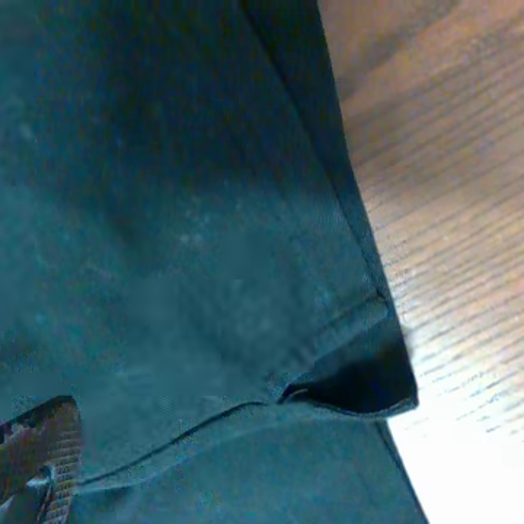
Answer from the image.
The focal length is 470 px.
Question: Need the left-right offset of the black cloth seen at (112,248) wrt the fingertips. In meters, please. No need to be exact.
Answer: left: 0.07

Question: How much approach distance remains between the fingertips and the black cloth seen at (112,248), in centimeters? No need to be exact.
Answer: 7

